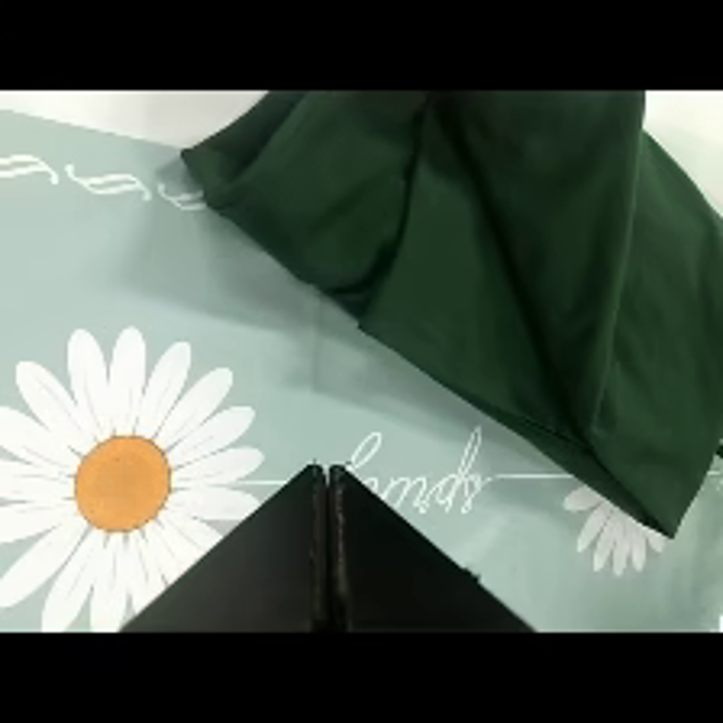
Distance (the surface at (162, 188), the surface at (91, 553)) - 14 cm
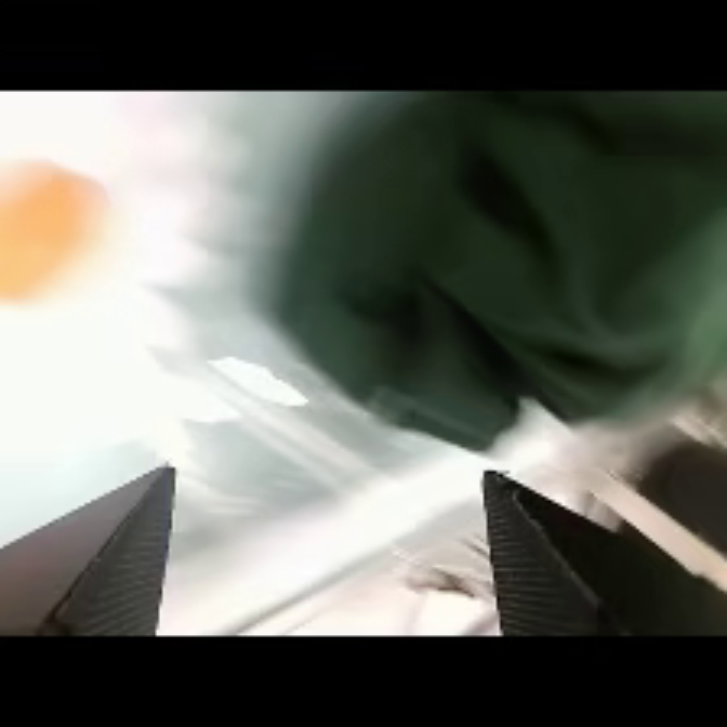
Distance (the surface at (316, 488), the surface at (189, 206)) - 14 cm
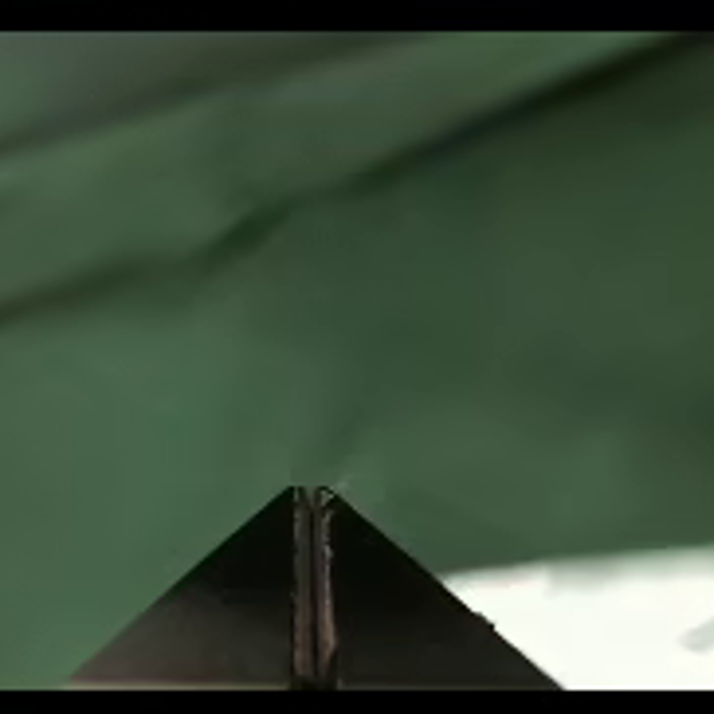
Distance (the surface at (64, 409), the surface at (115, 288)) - 3 cm
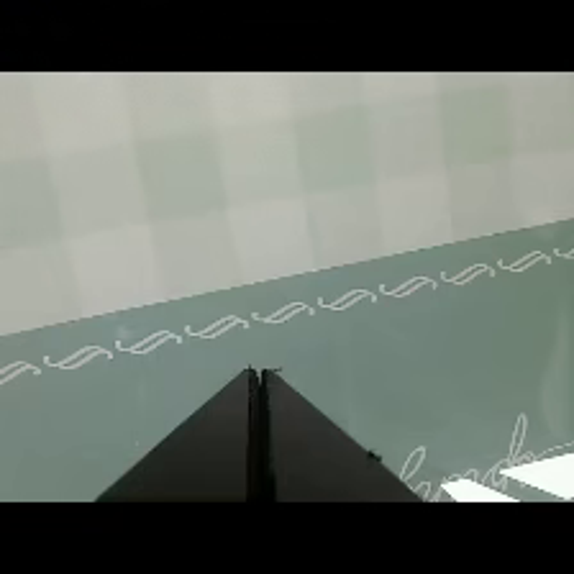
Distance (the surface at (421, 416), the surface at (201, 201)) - 17 cm
